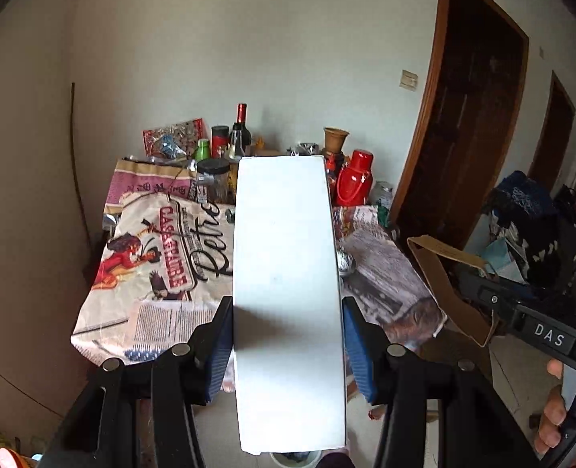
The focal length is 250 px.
From where the picture was taken, the spot at (x=177, y=140) is about 0.82m away.
Measured from the camera, the farther of the spot at (x=301, y=289) and the spot at (x=129, y=261) is the spot at (x=129, y=261).
The spot at (x=275, y=164) lies at roughly 0.15m from the camera.
Compared with the spot at (x=144, y=215), the spot at (x=366, y=145) is farther from the lens by 0.46m.
In camera coordinates, the spot at (x=379, y=146) has a depth of 1.02m.
The distance separating the spot at (x=379, y=146) and the spot at (x=129, y=261) is roughly 1.05m.
